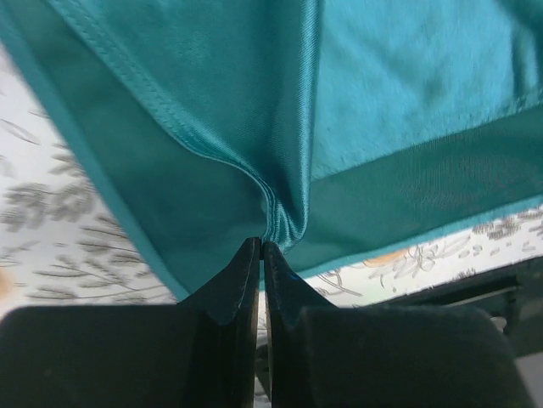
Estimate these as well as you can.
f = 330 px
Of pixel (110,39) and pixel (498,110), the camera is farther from pixel (498,110).
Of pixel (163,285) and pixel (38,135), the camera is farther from pixel (163,285).
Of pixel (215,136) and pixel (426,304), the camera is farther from pixel (426,304).
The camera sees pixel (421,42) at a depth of 137 millimeters.
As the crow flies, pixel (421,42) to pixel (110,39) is 124 millimeters.
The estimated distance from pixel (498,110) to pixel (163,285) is 196 millimeters.
